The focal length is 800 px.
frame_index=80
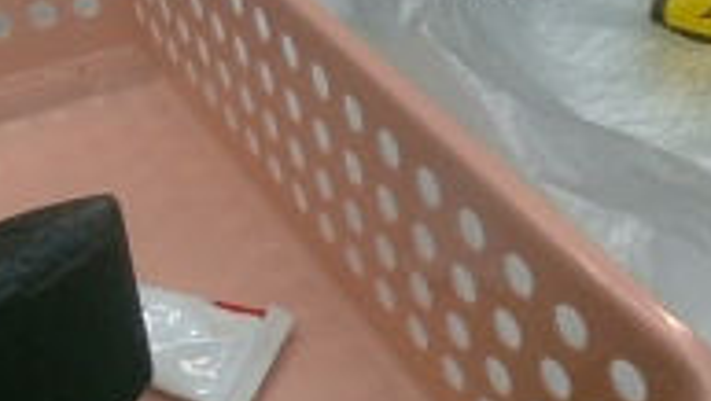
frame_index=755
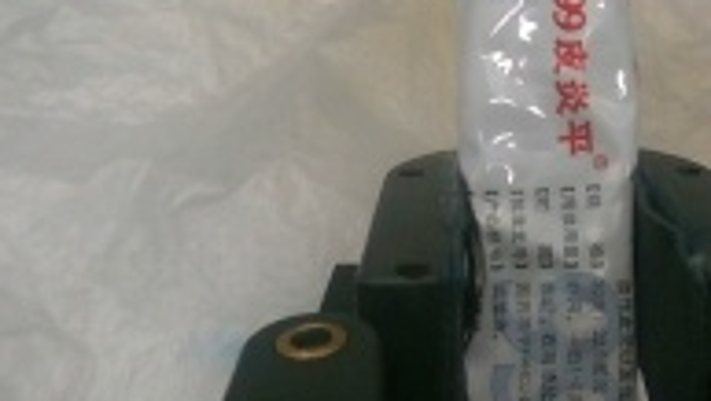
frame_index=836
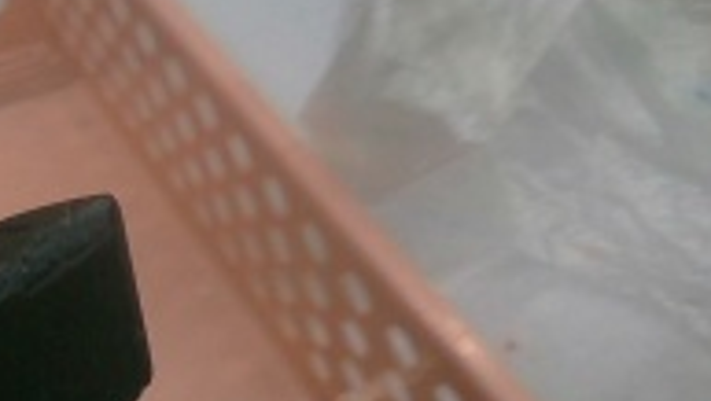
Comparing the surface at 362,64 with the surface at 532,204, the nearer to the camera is the surface at 532,204.
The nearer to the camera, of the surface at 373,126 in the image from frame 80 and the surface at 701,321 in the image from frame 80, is the surface at 373,126 in the image from frame 80.
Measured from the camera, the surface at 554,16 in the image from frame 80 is 33.2 cm away.
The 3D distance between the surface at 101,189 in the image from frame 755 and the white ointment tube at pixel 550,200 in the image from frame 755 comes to 10.2 cm.
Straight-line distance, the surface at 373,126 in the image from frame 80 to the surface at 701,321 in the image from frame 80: 11.7 cm.
